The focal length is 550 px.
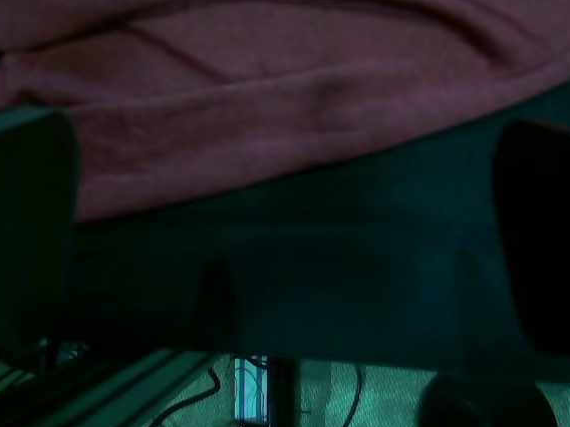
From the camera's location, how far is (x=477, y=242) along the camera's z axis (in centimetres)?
21.5

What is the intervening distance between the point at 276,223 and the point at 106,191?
74 millimetres

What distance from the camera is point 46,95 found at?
0.793 ft

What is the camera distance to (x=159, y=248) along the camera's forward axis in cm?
24.0

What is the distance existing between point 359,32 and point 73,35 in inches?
4.94

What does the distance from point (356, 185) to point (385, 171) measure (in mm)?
13

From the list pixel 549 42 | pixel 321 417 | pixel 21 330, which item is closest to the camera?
pixel 21 330

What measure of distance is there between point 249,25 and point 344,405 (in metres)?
0.867

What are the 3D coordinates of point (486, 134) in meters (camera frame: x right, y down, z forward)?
(0.078, -0.031, 0.213)

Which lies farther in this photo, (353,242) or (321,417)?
(321,417)

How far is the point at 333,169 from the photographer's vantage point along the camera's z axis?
224mm

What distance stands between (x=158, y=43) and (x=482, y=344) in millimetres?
181

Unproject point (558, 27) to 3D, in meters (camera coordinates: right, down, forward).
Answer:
(0.102, -0.069, 0.203)

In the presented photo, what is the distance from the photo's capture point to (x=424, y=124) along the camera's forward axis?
0.702ft

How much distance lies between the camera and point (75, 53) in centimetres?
24.0

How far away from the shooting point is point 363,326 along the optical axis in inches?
8.87

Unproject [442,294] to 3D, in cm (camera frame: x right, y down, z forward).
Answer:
(6.2, 3.2, 21.8)

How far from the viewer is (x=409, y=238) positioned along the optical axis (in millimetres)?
220

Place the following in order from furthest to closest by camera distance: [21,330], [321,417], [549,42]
[321,417]
[549,42]
[21,330]

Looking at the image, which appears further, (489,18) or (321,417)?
(321,417)

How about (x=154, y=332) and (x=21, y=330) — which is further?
(x=154, y=332)

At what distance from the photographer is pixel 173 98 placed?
22.8 centimetres
